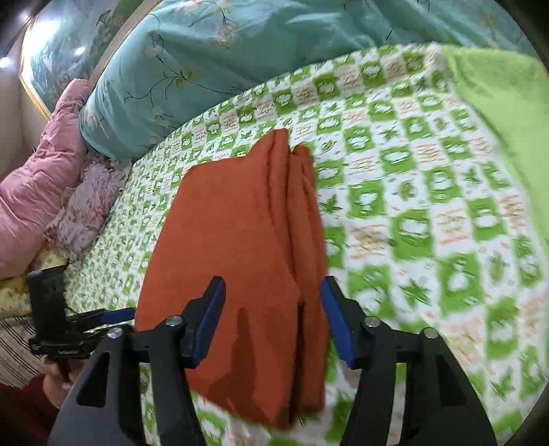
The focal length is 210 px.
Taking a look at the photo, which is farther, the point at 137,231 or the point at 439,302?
the point at 137,231

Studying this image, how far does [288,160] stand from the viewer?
0.741ft

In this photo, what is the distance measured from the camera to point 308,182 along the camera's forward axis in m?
0.210

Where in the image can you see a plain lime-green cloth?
(504,106)

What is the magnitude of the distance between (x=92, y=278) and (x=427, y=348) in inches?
27.29

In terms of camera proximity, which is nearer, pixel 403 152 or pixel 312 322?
pixel 312 322

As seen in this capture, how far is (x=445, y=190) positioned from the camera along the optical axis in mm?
146

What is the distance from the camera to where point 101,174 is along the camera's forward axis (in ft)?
1.870

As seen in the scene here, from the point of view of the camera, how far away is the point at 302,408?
0.347 feet

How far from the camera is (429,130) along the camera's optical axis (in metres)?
0.184

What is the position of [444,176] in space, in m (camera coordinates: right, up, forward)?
(0.168, 0.050, 0.152)

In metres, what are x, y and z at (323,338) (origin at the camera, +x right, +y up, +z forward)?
(0.036, -0.078, 0.132)

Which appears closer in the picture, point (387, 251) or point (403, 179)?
point (387, 251)

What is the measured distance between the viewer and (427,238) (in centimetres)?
13.7

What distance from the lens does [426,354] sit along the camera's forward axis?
0.172 feet

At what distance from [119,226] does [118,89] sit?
1.266 ft

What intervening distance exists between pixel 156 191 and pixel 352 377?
1.632ft

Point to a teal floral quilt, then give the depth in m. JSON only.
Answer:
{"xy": [240, 55], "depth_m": 0.294}

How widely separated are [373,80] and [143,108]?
527 mm
